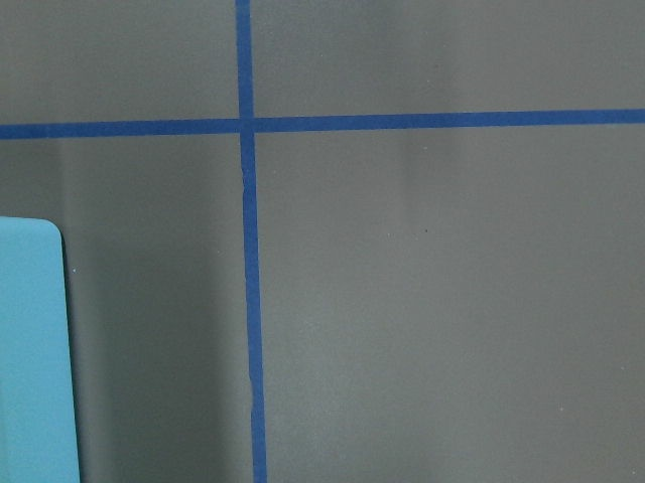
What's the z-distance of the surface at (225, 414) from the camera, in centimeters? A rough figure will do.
approximately 33 cm
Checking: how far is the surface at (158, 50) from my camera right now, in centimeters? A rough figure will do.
approximately 31 cm
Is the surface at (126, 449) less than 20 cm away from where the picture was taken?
no
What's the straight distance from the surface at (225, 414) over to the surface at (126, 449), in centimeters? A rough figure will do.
approximately 8 cm
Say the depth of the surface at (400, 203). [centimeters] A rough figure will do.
approximately 32 cm
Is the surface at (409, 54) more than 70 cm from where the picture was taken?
no
